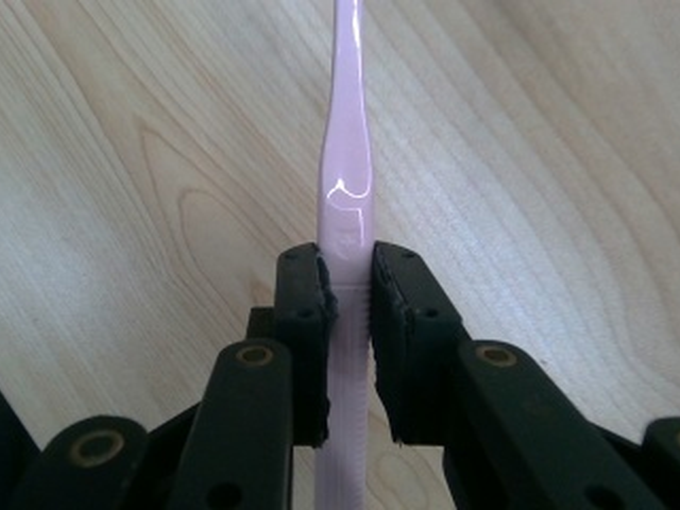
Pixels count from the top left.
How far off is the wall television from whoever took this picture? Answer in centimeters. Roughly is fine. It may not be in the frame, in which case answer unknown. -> unknown
